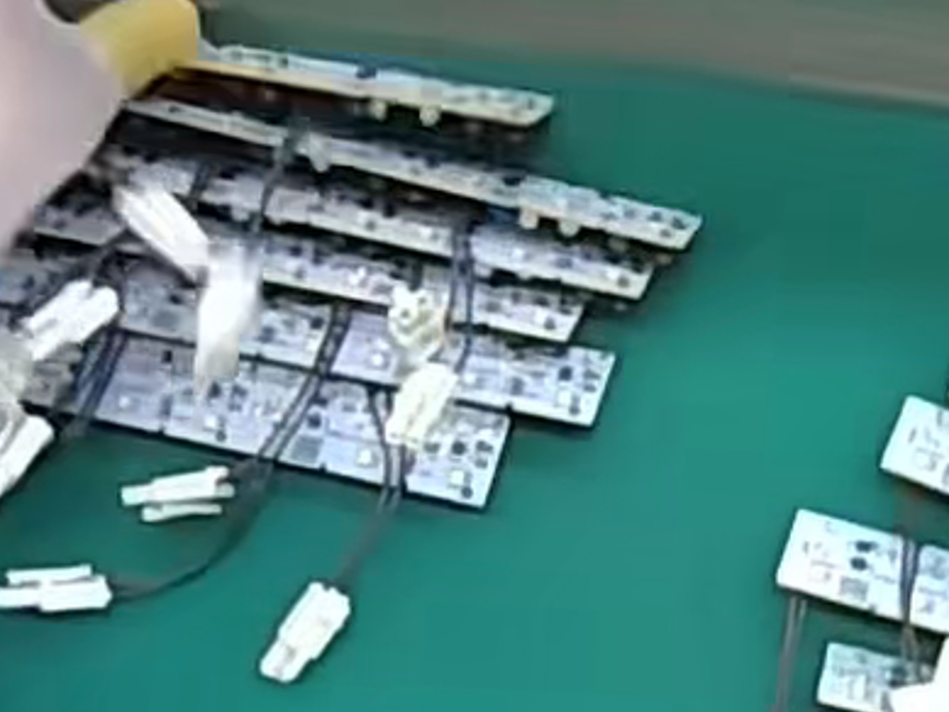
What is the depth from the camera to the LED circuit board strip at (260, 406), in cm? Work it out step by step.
Opposite edges: (54, 370), (502, 466)
Actual size parallel to the image plane: about 11.3 cm
Apparent size = sqrt((502 - 54)^2 + (466 - 370)^2) = 458 px
Focal length: about 1620 px
Distance from the camera = focal length * actual size / apparent size = 1620 * 11.3 / 458 = 40.0 cm
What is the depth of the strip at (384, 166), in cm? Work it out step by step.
Opposite edges: (139, 103), (694, 240)
Actual size parallel to the image plane: about 14.2 cm
Apparent size = sqrt((694 - 139)^2 + (240 - 103)^2) = 572 px
Distance from the camera = focal length * actual size / apparent size = 1620 * 14.2 / 572 = 40.2 cm
